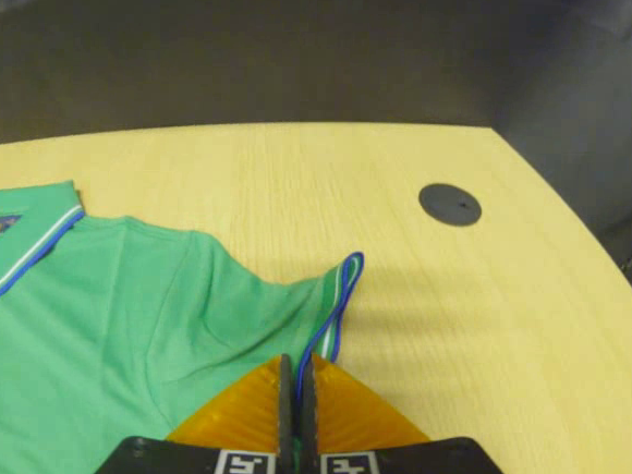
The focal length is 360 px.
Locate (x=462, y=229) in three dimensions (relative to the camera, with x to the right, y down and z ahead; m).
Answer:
(0.112, -0.005, 0.249)

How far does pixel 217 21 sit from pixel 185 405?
0.304 m

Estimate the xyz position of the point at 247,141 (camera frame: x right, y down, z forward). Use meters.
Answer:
(-0.065, -0.103, 0.315)

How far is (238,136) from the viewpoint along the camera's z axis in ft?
1.045

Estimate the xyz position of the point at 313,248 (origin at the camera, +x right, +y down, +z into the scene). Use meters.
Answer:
(-0.002, 0.009, 0.227)

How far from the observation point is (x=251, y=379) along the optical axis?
0.123 metres

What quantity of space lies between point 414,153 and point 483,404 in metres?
0.257

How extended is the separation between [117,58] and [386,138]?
278 millimetres

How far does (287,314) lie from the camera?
0.187 metres

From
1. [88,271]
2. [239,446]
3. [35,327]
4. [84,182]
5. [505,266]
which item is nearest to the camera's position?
[239,446]

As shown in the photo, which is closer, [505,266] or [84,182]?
[505,266]

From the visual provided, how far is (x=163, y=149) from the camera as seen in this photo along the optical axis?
0.298 metres

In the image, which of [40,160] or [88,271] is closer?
[88,271]

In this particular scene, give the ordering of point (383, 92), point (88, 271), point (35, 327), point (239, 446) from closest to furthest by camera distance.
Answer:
point (239, 446) → point (35, 327) → point (88, 271) → point (383, 92)

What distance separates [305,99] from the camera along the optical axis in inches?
12.43

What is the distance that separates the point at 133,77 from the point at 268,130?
0.489 feet

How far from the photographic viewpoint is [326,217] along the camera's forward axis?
249 mm

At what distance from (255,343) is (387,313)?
7.7 centimetres

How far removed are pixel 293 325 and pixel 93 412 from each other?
12.3 cm

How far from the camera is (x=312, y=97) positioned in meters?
0.314

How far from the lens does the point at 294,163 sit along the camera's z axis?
29.3 centimetres

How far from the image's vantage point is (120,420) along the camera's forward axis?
12.7 cm

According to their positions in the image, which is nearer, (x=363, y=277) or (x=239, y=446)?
(x=239, y=446)
